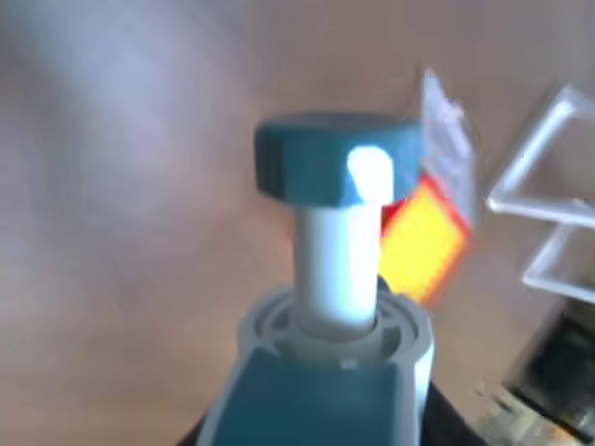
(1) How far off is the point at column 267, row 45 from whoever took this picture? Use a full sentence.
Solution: The point at column 267, row 45 sits 23.3cm from the camera.
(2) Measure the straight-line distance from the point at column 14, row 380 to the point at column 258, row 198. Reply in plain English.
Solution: Straight-line distance, the point at column 14, row 380 to the point at column 258, row 198: 17.3cm.
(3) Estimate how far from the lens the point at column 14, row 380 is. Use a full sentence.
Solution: The distance from the camera to the point at column 14, row 380 is 22.6cm.
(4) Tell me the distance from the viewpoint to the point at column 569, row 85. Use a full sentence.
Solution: The depth of the point at column 569, row 85 is 52.5cm.
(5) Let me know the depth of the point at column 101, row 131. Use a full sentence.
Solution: The z-distance from the camera to the point at column 101, row 131 is 19.9cm.
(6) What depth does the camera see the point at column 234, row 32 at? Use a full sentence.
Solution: Measured from the camera, the point at column 234, row 32 is 21.8cm away.
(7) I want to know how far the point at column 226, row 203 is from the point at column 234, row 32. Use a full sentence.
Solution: Going straight from the point at column 226, row 203 to the point at column 234, row 32 covers 10.1cm.
